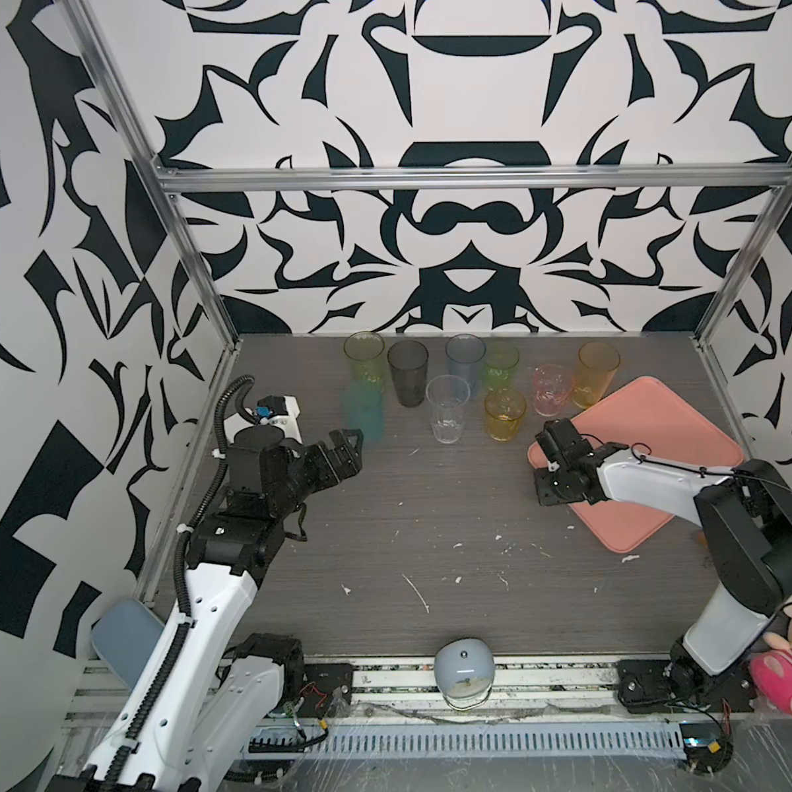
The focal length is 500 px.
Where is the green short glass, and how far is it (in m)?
(500, 359), 1.074 m
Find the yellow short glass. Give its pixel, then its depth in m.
(503, 408), 1.046 m
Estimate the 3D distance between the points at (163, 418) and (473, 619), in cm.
69.7
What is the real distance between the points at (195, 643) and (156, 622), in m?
0.441
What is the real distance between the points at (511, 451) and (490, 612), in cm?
31.5
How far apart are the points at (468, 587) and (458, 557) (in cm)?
5.5
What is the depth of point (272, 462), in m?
0.576
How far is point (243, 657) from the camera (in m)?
0.647
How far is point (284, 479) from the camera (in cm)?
60.3
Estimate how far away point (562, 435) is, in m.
0.781
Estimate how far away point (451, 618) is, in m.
0.819
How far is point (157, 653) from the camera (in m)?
0.449
